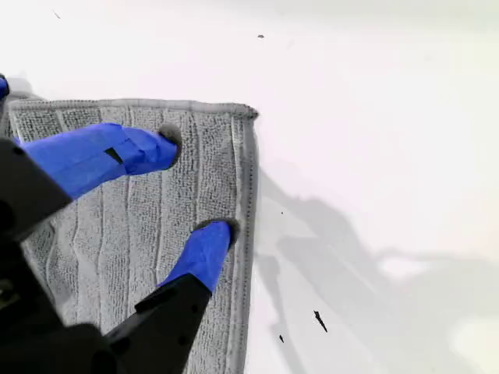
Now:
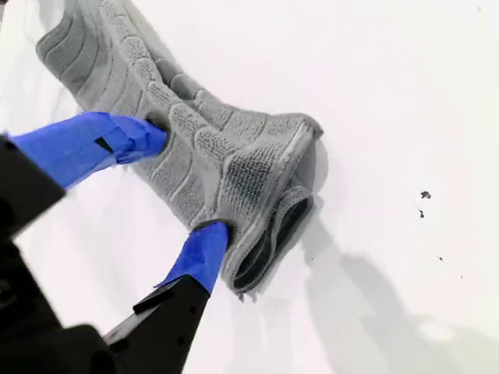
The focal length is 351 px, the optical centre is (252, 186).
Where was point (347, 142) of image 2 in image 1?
out of view
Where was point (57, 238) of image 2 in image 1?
out of view
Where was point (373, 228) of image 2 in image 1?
out of view
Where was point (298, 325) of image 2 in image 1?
out of view
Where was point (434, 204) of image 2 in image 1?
out of view
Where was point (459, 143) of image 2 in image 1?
out of view
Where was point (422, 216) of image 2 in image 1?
out of view
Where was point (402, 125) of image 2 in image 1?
out of view
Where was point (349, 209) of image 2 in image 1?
out of view
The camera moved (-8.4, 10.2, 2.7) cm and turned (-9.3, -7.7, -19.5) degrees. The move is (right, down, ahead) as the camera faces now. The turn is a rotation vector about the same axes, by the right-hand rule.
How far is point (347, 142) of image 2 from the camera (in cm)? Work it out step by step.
Same point in image 1: out of view, so can't triangulate
Depth ≈ 18.0 cm
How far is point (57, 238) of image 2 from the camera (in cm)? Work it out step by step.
Same point in image 1: out of view, so can't triangulate
Depth ≈ 37.6 cm
